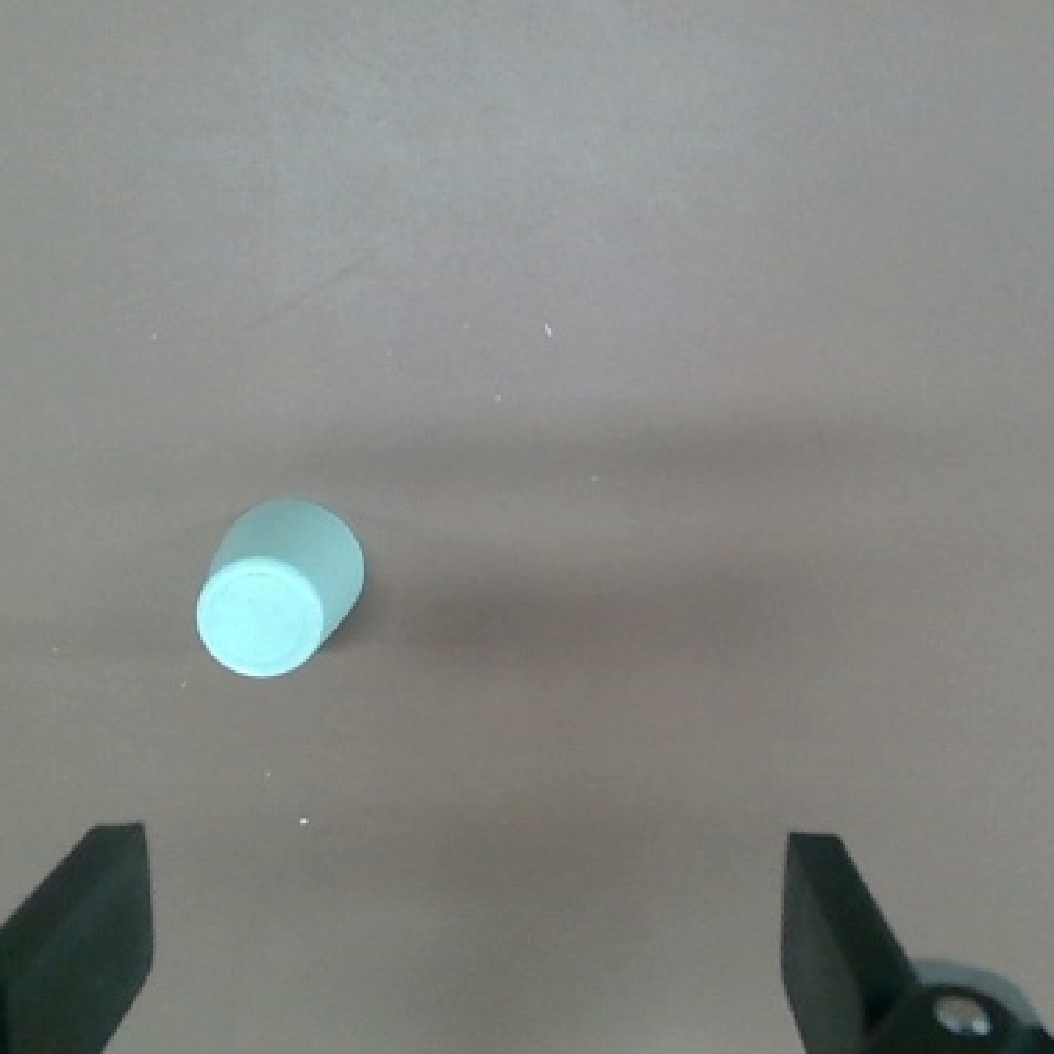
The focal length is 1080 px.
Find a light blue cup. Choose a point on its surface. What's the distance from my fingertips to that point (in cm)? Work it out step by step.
Where the fingertips would meet: pixel (478, 857), depth ≈ 16.4 cm
Light blue cup: pixel (285, 574), depth ≈ 47.8 cm
Forward = object depth - fingertip depth = 47.8 - 16.4 = 31.4 cm
Right of the fingertips ≈ -10.6 cm
Down from the fingertips ≈ -1.2 cm
Straight-line distance = √(forward² + right² + down²) = √(31.4² + (-10.6)² + (-1.2)²) = 33.2 cm
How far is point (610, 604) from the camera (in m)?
0.57
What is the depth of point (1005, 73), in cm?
52.6
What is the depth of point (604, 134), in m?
0.53
